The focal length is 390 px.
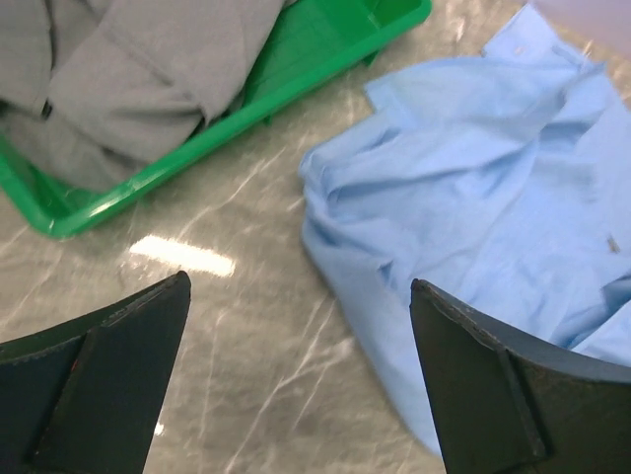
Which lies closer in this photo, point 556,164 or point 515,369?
point 515,369

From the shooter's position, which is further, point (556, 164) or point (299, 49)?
point (556, 164)

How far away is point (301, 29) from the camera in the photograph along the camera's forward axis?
1.239 feet

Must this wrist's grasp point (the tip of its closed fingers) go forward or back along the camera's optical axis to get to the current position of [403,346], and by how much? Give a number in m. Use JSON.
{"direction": "forward", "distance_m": 0.140}

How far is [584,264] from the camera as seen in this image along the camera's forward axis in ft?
1.311

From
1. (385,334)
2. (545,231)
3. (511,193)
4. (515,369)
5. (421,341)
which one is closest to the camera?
(515,369)

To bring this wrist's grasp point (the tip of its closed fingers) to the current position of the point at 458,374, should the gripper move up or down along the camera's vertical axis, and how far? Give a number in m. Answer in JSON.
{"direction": "down", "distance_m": 0.017}

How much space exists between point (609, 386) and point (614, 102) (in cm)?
58.0

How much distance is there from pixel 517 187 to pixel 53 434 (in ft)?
1.239

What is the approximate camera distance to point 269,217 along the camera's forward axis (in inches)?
13.34

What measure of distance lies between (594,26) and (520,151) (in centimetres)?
26.4

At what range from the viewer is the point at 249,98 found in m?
0.350

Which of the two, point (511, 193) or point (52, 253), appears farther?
point (511, 193)

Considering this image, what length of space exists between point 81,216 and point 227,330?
5.41 inches

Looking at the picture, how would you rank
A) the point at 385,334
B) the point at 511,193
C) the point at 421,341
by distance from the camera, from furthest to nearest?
the point at 511,193 → the point at 385,334 → the point at 421,341

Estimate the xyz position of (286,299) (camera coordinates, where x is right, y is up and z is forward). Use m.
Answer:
(-0.024, -0.051, 0.331)

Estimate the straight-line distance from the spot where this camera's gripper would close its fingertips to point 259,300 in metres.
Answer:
0.183

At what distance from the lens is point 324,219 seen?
307mm

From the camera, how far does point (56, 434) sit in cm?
7.4

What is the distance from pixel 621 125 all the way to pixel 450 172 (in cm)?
31.0

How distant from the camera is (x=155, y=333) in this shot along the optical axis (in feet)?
0.388

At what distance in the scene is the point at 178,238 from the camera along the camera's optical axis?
0.316 m

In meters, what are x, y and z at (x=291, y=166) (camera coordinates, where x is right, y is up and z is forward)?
(-0.021, 0.067, 0.352)

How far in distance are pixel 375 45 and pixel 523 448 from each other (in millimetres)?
325

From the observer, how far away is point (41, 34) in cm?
27.9

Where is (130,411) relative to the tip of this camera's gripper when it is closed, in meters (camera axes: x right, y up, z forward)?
(-0.044, -0.029, -0.046)

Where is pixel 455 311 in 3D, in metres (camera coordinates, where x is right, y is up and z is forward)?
(0.039, -0.020, 0.106)
